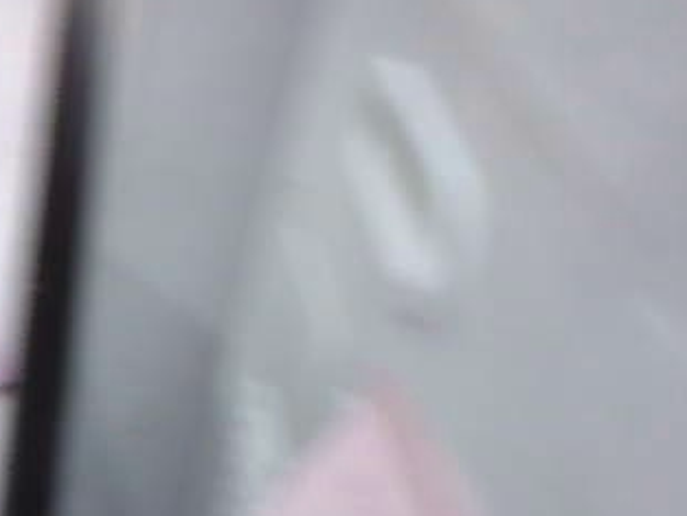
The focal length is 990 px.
- Give me the depth of pixel (532,268). [mm] Use a full sentence.
- Pixel (532,268) appears at a camera distance of 203 mm.
- Give me the depth of pixel (134,88). [mm] Use a full sentence.
- Pixel (134,88) appears at a camera distance of 392 mm.
- Give me the depth of pixel (644,308). [mm] Use a full sentence.
- Pixel (644,308) appears at a camera distance of 169 mm.
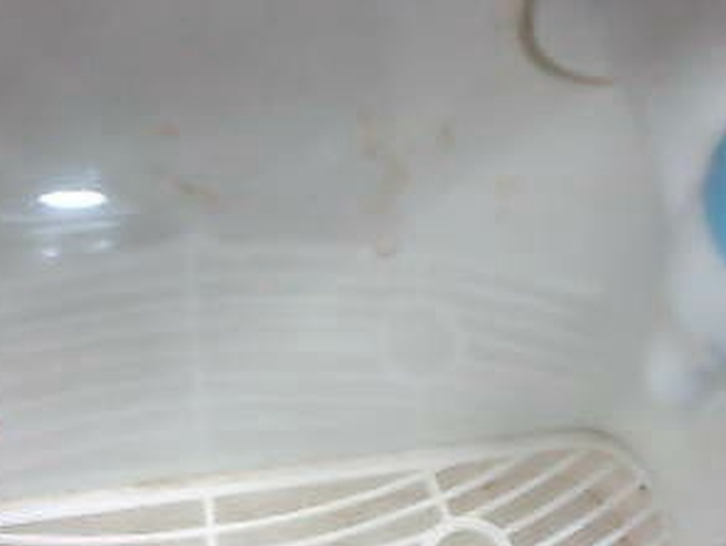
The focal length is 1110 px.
- Give me the depth of pixel (235,141). [mm] Use a full sentence.
- Pixel (235,141) appears at a camera distance of 151 mm.
- Give me the depth of pixel (372,527). [mm] Use a full sentence.
- Pixel (372,527) appears at a camera distance of 281 mm.
- Give me the depth of pixel (650,200). [mm] Use a full sentence.
- Pixel (650,200) appears at a camera distance of 184 mm.
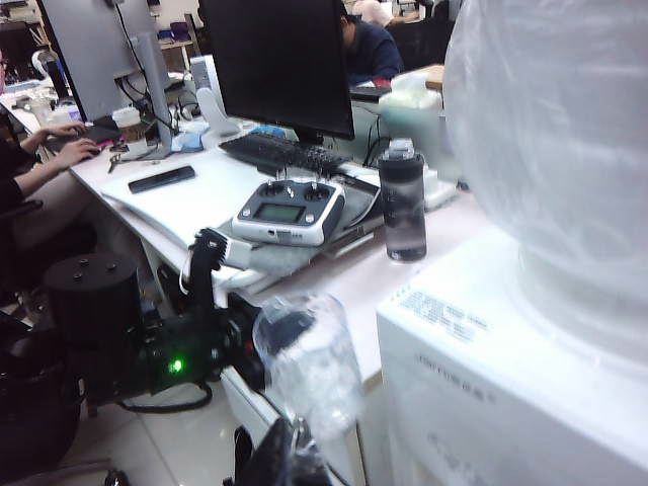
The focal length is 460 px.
- Give me the depth of pixel (1,344). [mm] Use a full sentence.
- Pixel (1,344) appears at a camera distance of 329 mm.
- Give me the depth of pixel (179,86). [mm] Use a full sentence.
- Pixel (179,86) appears at a camera distance of 2081 mm.
- Give me the depth of pixel (619,118). [mm] Use a full sentence.
- Pixel (619,118) appears at a camera distance of 200 mm.
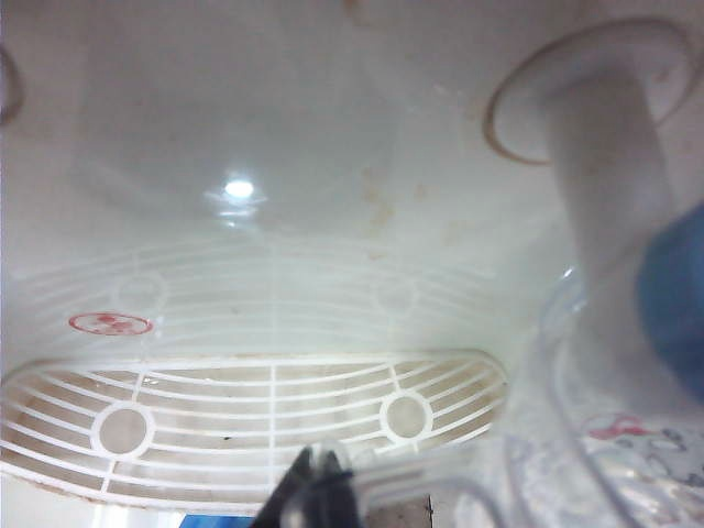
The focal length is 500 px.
- Give me the depth of pixel (373,161). [mm] Use a full sentence.
- Pixel (373,161) appears at a camera distance of 95 mm.
- Give me the depth of pixel (102,360). [mm] Use a full sentence.
- Pixel (102,360) appears at a camera distance of 218 mm.
- Give me the depth of pixel (182,355). [mm] Use a full sentence.
- Pixel (182,355) appears at a camera distance of 222 mm.
